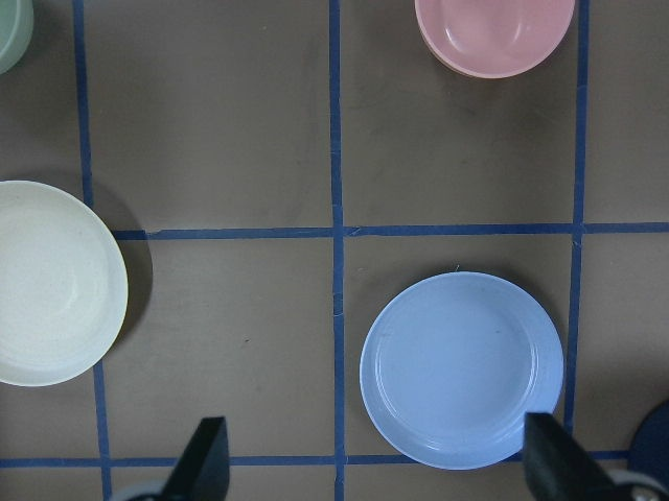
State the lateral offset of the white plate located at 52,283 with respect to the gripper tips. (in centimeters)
left: 29.3 centimeters
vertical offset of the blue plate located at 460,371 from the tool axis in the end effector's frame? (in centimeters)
down: 9.8 centimeters
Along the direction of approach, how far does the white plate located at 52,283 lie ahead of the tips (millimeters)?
313 millimeters
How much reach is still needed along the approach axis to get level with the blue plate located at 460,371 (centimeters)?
32.7 centimeters
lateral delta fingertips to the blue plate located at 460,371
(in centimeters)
right: 11.1 centimeters
